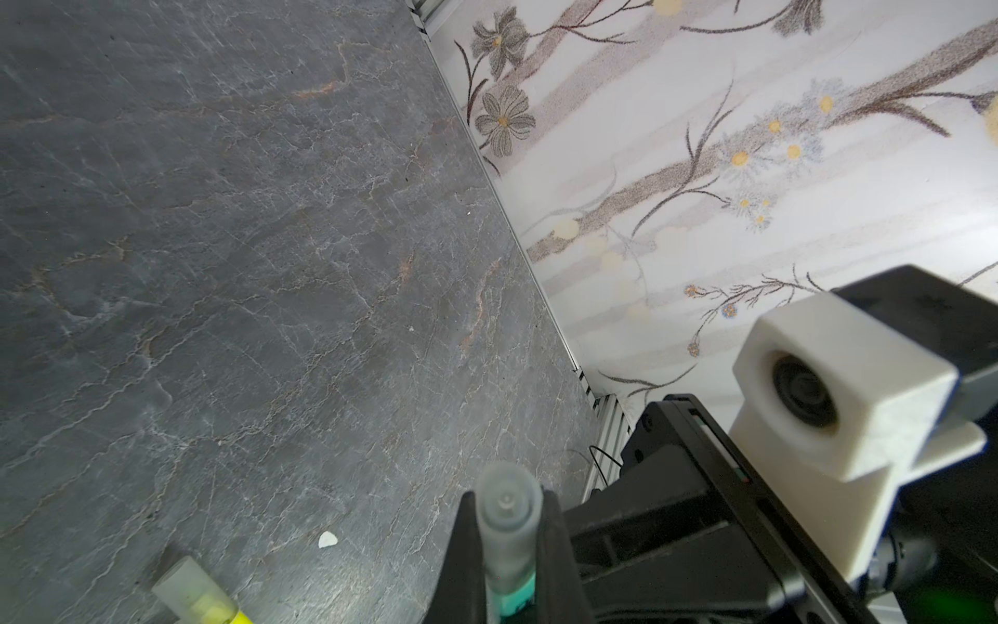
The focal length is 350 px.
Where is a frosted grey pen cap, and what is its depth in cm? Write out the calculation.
Pixel: (507, 488)
Opposite edges: (505, 462), (516, 589)
Apparent span = √((516 - 505)² + (589 - 462)²) = 127 px
True span ≈ 3.2 cm
Depth = focal length × true span / apparent span = 350 × 3.2 / 127 = 8.8 cm
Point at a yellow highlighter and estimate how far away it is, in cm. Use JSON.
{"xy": [188, 592], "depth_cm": 16.9}
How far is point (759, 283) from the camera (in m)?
0.528
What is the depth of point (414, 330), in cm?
33.3
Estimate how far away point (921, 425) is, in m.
0.076
